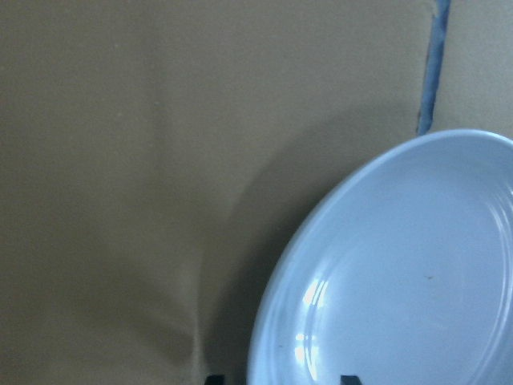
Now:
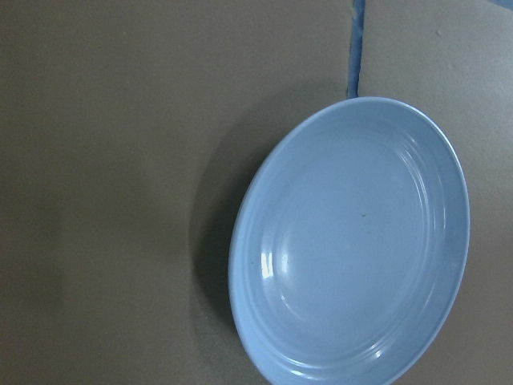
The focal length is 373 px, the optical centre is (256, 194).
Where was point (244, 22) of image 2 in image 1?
[285, 24]
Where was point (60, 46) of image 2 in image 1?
[21, 67]
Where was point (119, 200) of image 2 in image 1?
[105, 273]
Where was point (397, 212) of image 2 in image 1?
[473, 270]
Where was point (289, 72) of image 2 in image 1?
[343, 93]
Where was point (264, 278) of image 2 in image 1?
[296, 363]
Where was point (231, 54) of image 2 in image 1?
[264, 71]
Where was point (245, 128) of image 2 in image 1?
[280, 170]
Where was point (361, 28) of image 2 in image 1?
[443, 29]
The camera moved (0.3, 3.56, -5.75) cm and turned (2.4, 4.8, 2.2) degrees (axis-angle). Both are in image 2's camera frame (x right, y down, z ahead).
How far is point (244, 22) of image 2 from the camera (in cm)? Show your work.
Same point in image 1: (285, 24)
Lens distortion: small
Without the rotation = (285, 24) rotated by (-2.4, -4.8, -2.2) degrees = (247, 43)
Disparity in y = 43 - 22 = 21 px
Pixels from centre = 43 - 194 = -151 px
Depth = (focal length * move down - pixels from centre * move ahead) / disparity = (373 * 3.56 - (-151) * (-5.75)) / 21 = (1327.88 - 868.25) / 21 = 459.63 / 21 = 21.9 cm
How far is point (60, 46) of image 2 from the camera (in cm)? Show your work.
Same point in image 1: (21, 67)
Lens distortion: small
Without the rotation = (21, 67) rotated by (-2.4, -4.8, -2.2) degrees = (-26, 87)
Disparity in x = -26 - 60 = -86 px
Pixels from centre = -26 - 256 = -282 px
Depth = (focal length * move right - pixels from centre * move ahead) / disparity = (373 * 0.3 - (-282) * (-5.75)) / (-86) = (111.9 - 1621.5) / (-86) = -1509.6 / (-86) = 17.6 cm
